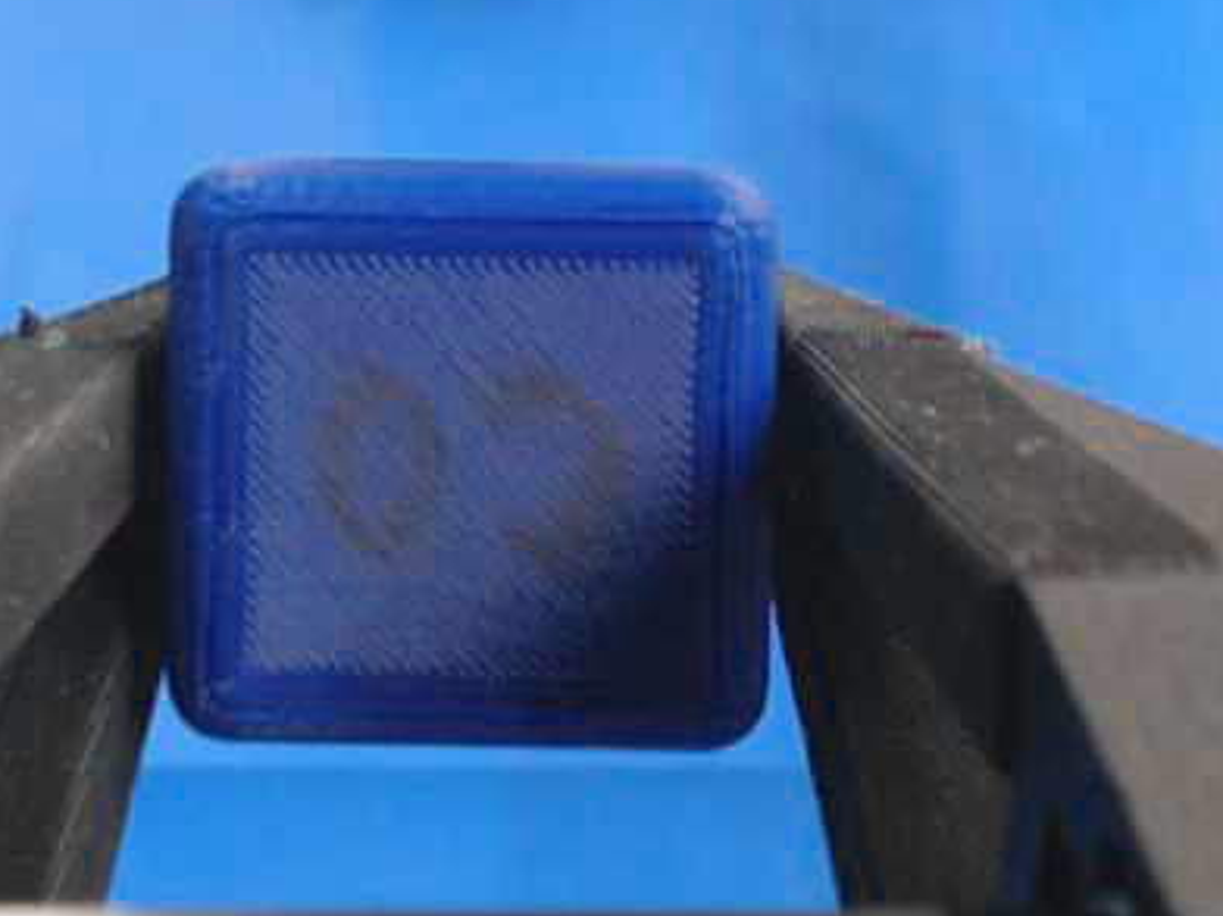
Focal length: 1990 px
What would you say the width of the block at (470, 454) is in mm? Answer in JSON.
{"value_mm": 41}
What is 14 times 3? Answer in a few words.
It is 42
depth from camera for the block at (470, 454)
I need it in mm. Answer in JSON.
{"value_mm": 137}
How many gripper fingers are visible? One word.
Two
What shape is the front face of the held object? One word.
Square
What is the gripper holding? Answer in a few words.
A dark blue block
